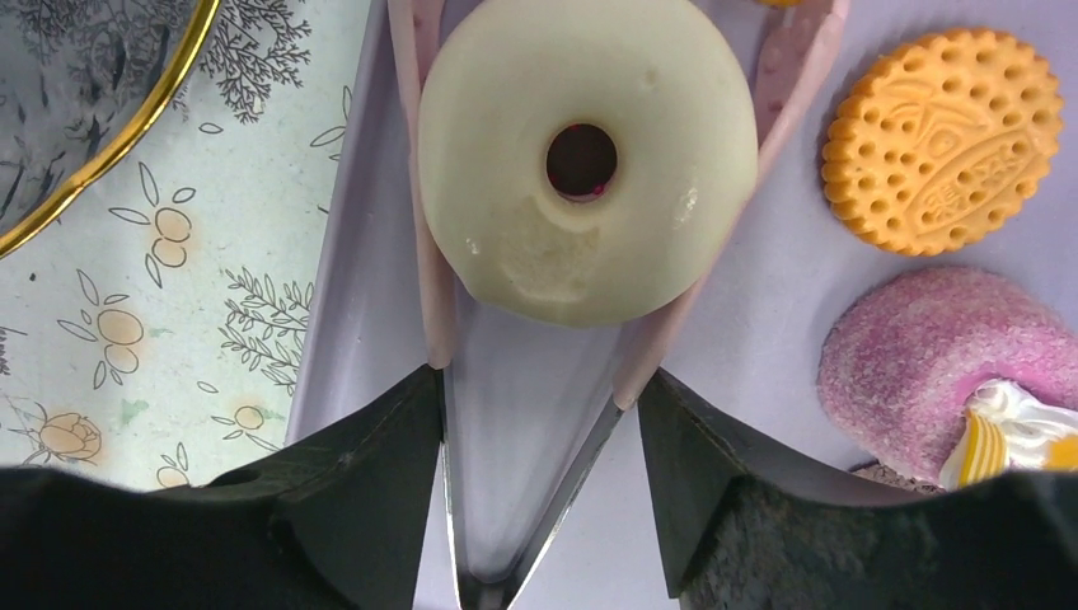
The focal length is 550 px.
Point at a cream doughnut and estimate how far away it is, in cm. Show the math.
Position in the image: (585, 155)
Edge pixels: (417, 163), (755, 163)
Apparent span = 755 − 417 = 338 px
True span ≈ 6.4 cm
Distance from the camera = focal length × true span / apparent span = 550 × 6.4 / 338 = 10.4 cm
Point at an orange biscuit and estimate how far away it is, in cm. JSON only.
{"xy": [941, 146], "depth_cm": 11.8}
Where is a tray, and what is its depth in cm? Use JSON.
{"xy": [529, 374], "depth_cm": 15.3}
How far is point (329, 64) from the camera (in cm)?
13.0
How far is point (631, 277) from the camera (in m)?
0.107
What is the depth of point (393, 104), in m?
0.131
